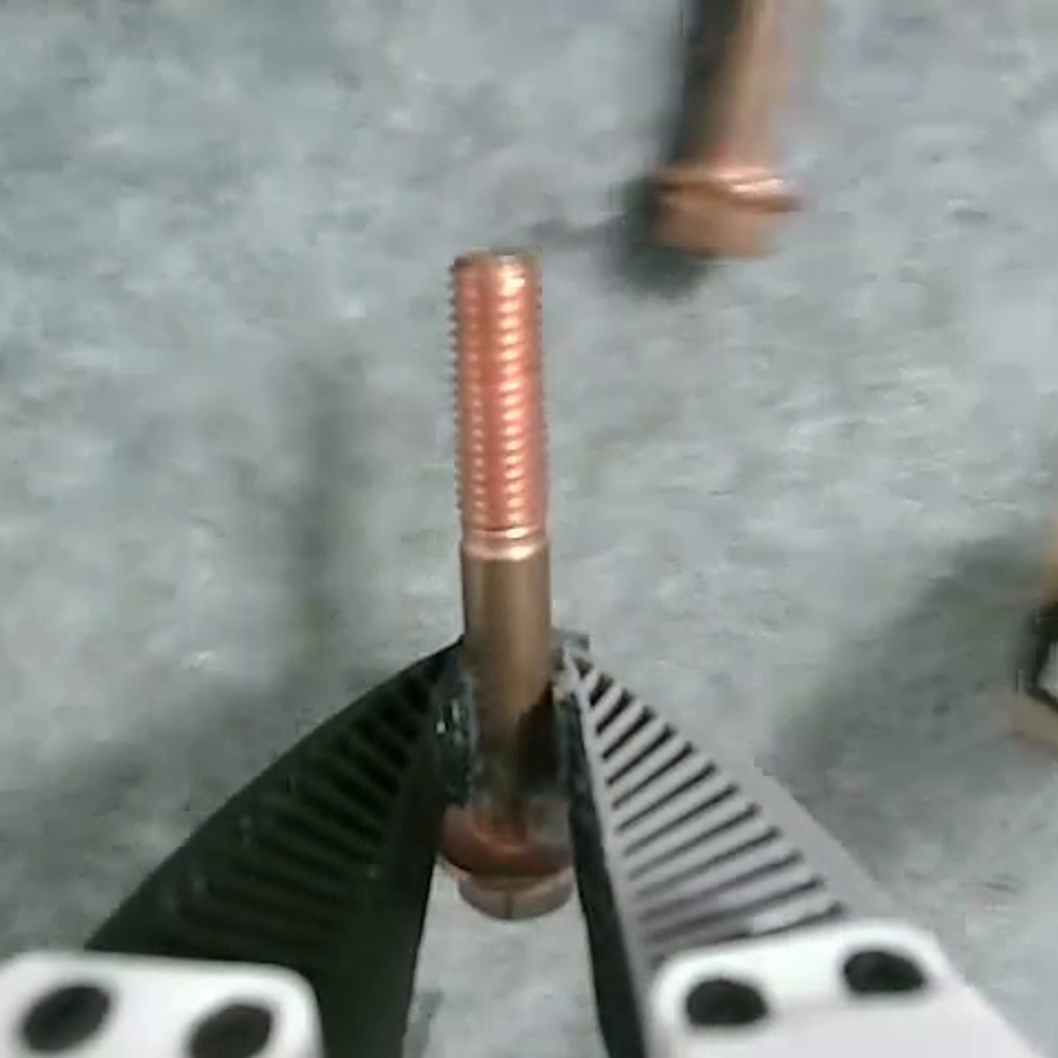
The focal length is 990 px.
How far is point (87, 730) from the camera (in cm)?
17.1
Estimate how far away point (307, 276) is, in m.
0.153
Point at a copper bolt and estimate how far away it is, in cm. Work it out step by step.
Pixel: (505, 847)
Endpoints: (473, 254), (510, 914)
Apparent size = √((510 − 473)² + (914 − 254)²) = 661 px
True size ≈ 8.6 cm
Depth = focal length × true size ÷ apparent size = 990 × 8.6 ÷ 661 = 12.9 cm
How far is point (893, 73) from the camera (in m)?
0.162
